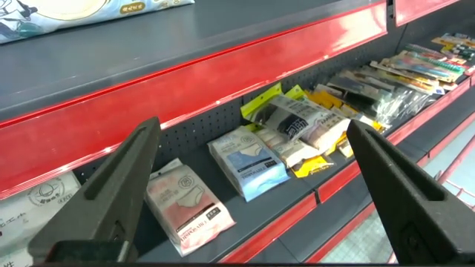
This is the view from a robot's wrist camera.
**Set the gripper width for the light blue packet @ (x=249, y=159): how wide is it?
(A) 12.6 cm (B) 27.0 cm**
(A)

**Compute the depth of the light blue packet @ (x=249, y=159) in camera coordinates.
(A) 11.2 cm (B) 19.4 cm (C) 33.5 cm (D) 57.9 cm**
(D)

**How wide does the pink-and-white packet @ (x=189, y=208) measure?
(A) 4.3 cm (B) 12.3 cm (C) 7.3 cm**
(B)

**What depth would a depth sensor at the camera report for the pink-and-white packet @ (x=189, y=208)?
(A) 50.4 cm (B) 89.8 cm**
(A)

